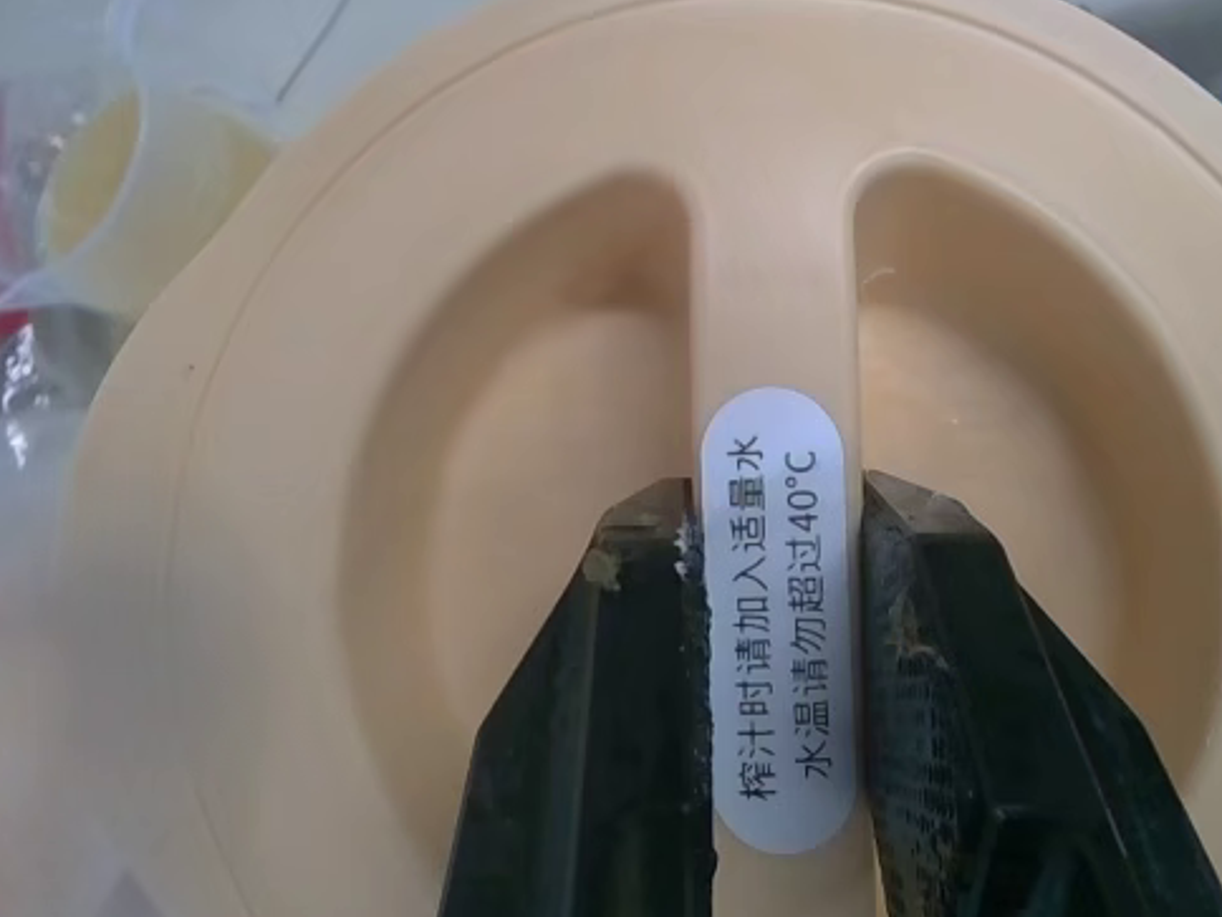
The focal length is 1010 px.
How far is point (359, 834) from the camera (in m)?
0.099
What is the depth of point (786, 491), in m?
0.092
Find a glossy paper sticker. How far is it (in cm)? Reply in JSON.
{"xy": [781, 615], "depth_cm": 9.1}
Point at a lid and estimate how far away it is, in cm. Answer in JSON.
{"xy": [496, 400], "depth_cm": 11.8}
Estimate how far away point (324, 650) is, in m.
0.102
